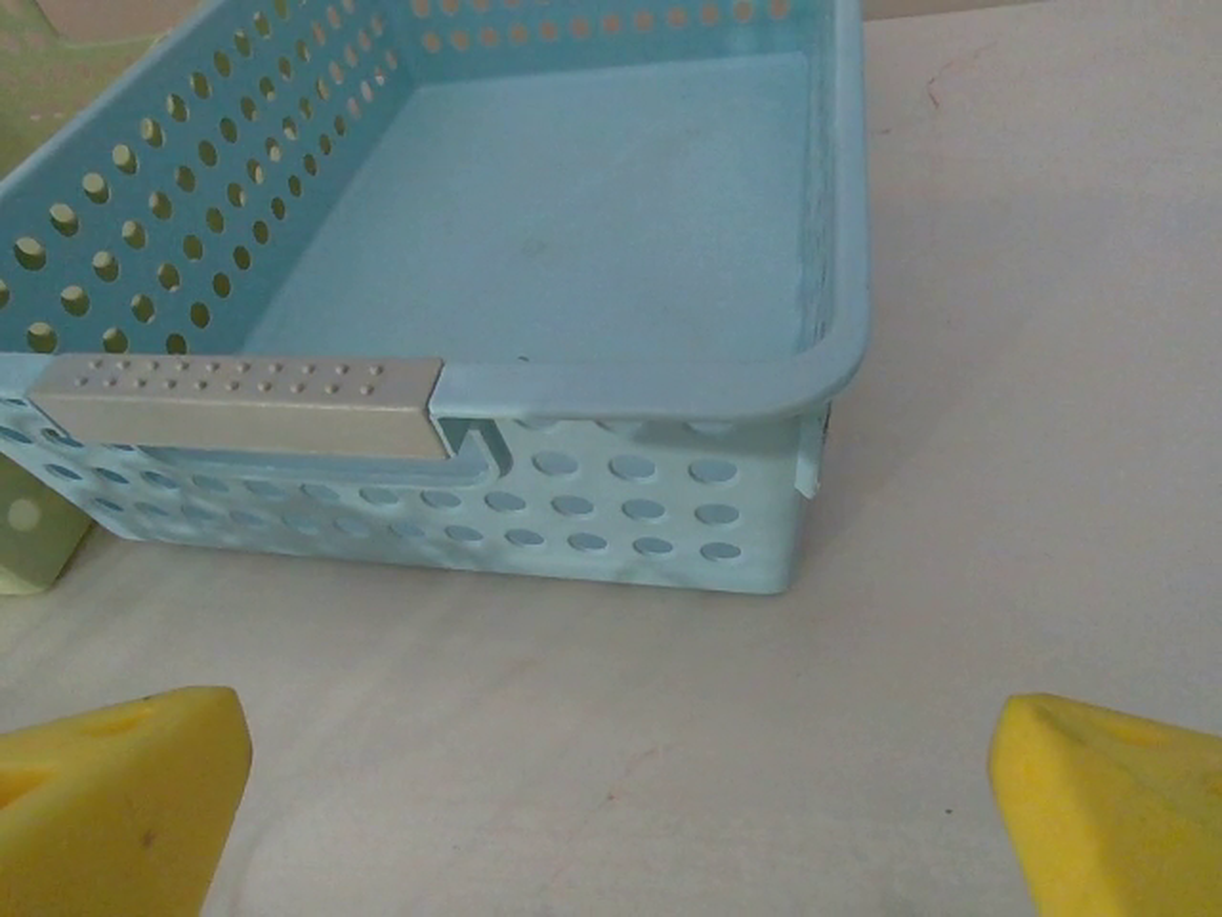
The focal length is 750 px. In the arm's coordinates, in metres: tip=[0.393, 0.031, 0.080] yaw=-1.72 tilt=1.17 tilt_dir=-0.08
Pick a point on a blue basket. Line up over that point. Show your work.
Blue basket: at (472, 285)
Where the gripper would land: (669, 850)
Gap right in the image: about -0.062 m
Gap up in the image: about 0.181 m
Image right, in the arm's axes = (cos(yaw), sin(yaw)) = (cos(-1.72), sin(-1.72)) = (-0.149, -0.989)
Image up, in the arm's axes = (-sin(yaw), cos(yaw)) = (0.989, -0.149)
Move = gap right * image right + gap up * image up = -0.062 * (-0.149, -0.989) + 0.181 * (0.989, -0.149) = (0.188, 0.034) m
Goal = tip + move = (0.393, 0.031) + (0.188, 0.034) = (0.581, 0.065) m
Distance to move = sqrt(0.188^2 + 0.034^2) = 0.191 m
Lined up before the move (within 0.02 m)? 0.191 >= 0.02, so no
